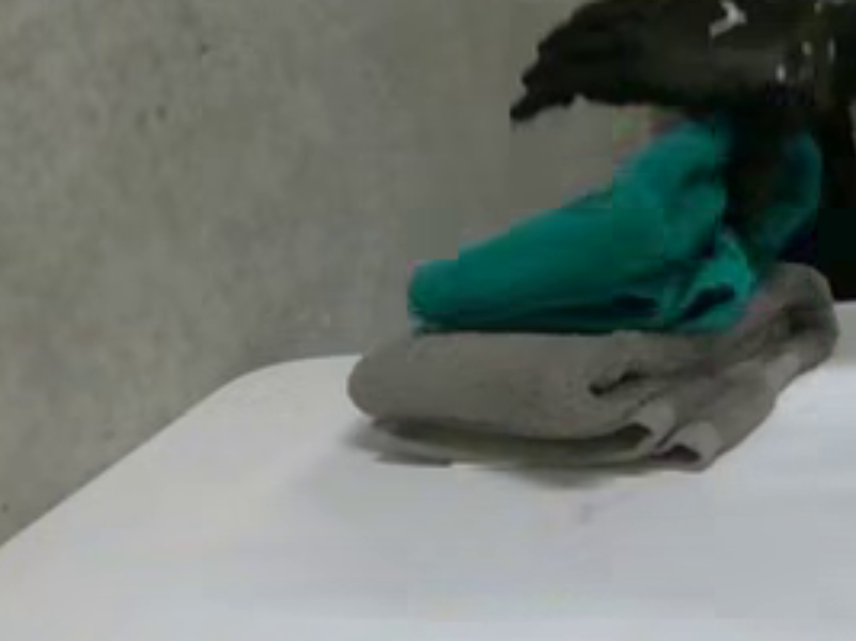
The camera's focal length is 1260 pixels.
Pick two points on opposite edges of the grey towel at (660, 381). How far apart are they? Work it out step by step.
True size ≈ 26.2 cm
Edges: (377, 434), (831, 350)
Size in pixels = √((831 − 377)² + (434 − 350)²) = 462 px
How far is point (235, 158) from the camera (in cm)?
100.9
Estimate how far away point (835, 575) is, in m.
0.476
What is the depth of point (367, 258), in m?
1.140
